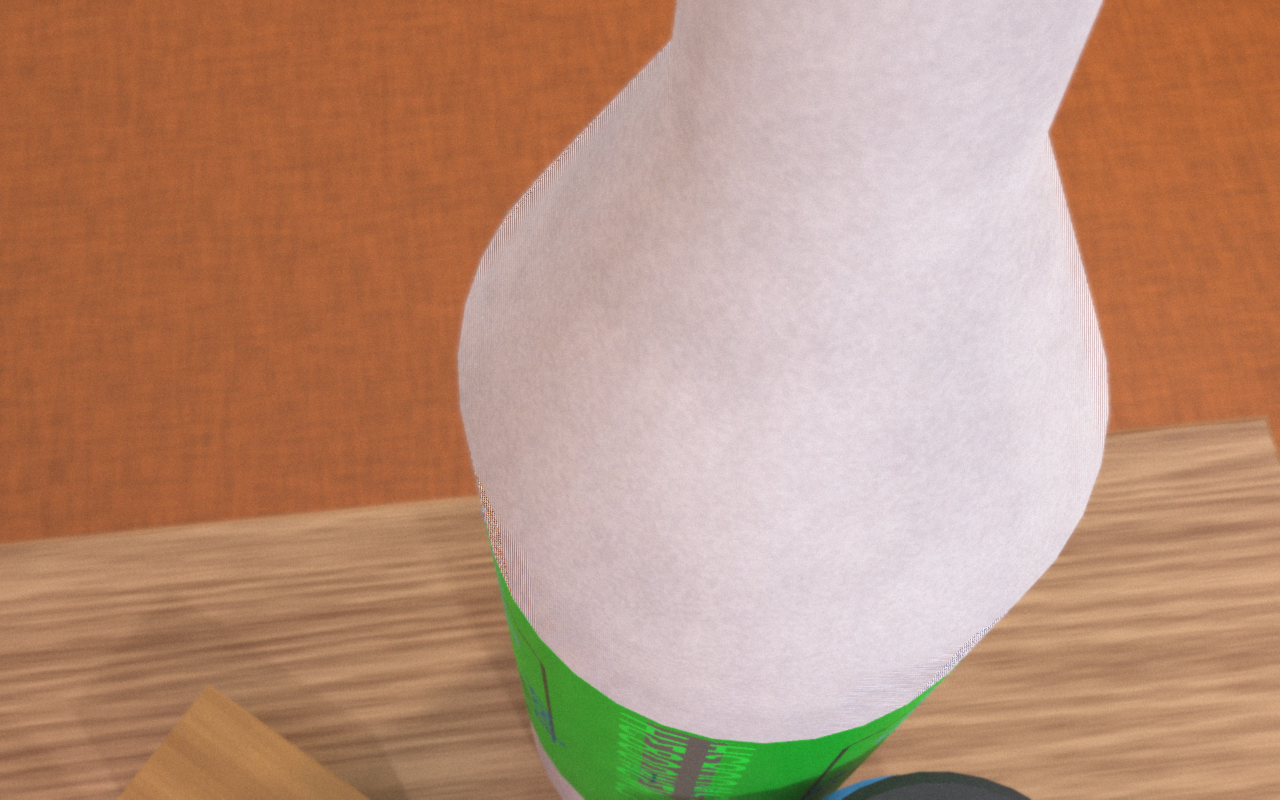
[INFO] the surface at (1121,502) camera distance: 36 cm
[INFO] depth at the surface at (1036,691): 34 cm
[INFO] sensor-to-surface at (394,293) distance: 137 cm
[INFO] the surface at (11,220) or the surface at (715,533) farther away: the surface at (11,220)
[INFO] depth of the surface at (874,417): 13 cm
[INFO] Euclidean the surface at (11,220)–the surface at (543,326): 138 cm
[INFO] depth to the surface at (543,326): 15 cm
